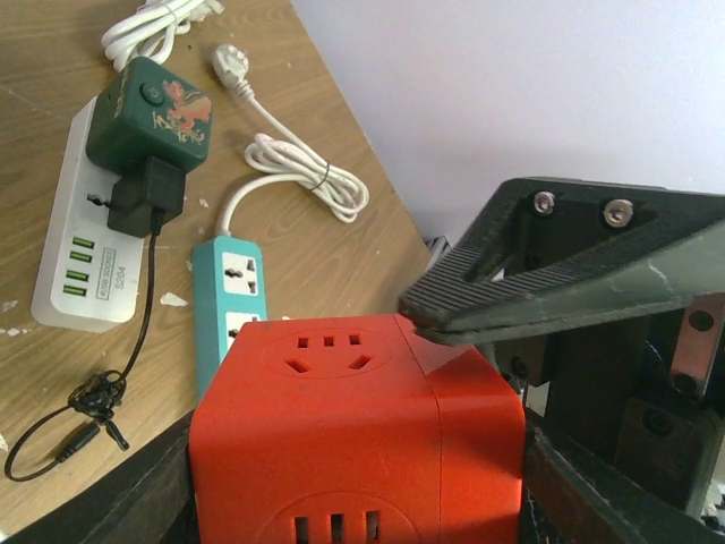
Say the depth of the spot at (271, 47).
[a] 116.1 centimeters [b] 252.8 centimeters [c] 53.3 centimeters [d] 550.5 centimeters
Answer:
[c]
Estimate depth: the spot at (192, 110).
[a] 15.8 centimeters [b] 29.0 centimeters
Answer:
[b]
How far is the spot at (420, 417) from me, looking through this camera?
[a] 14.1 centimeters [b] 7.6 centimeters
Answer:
[b]
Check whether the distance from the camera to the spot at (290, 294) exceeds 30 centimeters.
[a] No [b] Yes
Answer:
[b]
